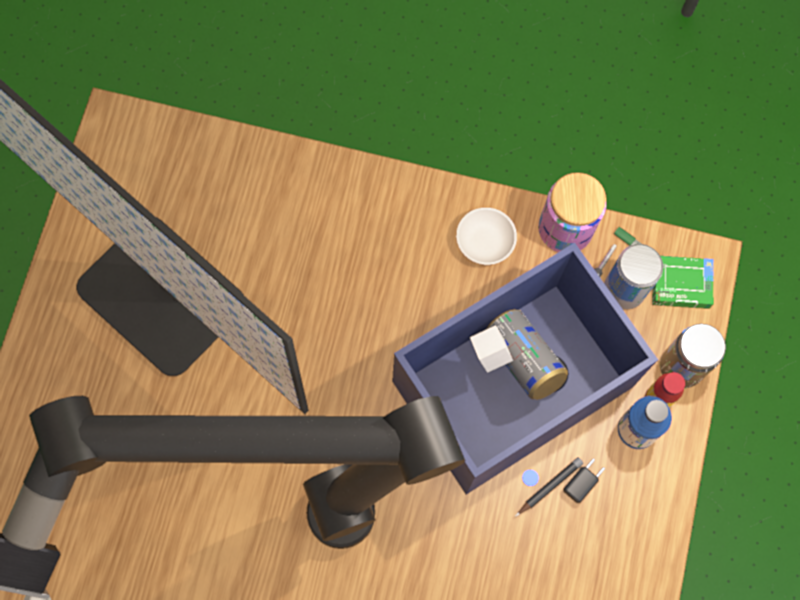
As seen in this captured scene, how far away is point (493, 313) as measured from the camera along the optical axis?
1.807 m

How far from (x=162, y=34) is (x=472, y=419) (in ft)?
4.518

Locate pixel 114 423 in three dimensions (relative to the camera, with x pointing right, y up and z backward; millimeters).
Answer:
(-341, -148, -1494)

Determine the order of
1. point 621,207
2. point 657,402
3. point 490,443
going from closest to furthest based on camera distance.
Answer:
point 657,402 < point 490,443 < point 621,207

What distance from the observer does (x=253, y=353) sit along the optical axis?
5.261 feet

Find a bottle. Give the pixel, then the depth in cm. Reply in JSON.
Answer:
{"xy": [667, 388], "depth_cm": 176.3}

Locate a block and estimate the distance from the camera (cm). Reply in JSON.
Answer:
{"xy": [491, 349], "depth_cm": 173.2}

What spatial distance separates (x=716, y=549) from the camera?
2.489 m

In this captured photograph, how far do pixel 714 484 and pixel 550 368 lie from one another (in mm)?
932

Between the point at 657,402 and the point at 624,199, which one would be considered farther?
the point at 624,199

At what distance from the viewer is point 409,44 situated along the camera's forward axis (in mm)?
2798

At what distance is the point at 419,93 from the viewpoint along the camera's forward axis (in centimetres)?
276.4

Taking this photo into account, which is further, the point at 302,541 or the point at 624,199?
the point at 624,199

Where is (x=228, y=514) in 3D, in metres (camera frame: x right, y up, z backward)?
(-0.247, -0.309, -1.798)

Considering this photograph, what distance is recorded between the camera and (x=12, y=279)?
8.589 feet

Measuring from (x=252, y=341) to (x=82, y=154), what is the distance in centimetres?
30.3

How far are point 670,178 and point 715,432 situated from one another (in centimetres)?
56.2

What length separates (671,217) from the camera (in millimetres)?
2692

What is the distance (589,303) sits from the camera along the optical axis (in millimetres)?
1807
